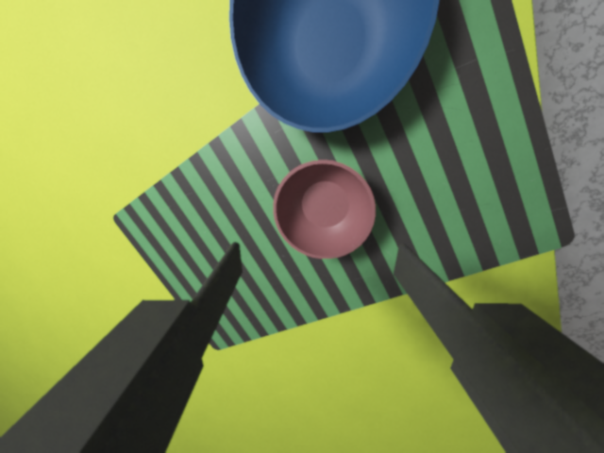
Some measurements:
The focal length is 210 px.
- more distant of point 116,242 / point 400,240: point 116,242
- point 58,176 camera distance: 29 centimeters
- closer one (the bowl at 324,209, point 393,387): the bowl at 324,209
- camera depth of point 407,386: 29 centimeters
